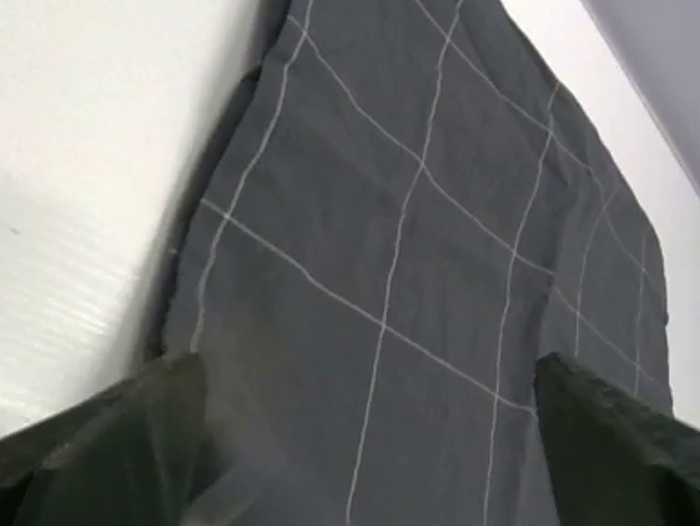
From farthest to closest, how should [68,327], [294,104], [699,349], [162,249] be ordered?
[699,349] > [294,104] > [162,249] > [68,327]

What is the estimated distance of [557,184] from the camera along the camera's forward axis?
461mm

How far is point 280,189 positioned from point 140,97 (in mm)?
58

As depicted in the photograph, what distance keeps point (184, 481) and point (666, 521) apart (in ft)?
0.297

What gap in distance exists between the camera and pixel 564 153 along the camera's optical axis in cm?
47.2

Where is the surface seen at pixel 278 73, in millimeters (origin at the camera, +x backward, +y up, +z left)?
(-273, 72, 27)

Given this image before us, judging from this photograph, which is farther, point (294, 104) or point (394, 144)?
point (394, 144)

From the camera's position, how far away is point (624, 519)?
0.091 m

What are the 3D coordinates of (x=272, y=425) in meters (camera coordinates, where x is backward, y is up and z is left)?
(-0.249, -0.057, 0.027)

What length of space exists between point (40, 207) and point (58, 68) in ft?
0.148

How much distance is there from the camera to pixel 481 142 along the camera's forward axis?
402 millimetres

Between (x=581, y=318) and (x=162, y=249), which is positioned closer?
(x=162, y=249)

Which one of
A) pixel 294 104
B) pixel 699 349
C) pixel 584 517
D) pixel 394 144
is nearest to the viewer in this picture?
pixel 584 517

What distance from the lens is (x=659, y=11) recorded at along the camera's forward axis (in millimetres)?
654

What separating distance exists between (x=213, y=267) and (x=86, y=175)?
49 millimetres

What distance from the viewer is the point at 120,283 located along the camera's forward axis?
218mm

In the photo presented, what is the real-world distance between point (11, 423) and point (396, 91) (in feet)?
0.750

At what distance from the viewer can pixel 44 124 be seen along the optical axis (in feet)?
0.694

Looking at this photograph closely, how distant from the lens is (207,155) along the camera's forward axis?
25.4cm

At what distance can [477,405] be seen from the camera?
35.5 cm

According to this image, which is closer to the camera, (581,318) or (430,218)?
(430,218)

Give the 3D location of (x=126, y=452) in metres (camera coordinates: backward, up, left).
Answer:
(-0.109, -0.029, 0.034)

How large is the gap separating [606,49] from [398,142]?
41.3 centimetres
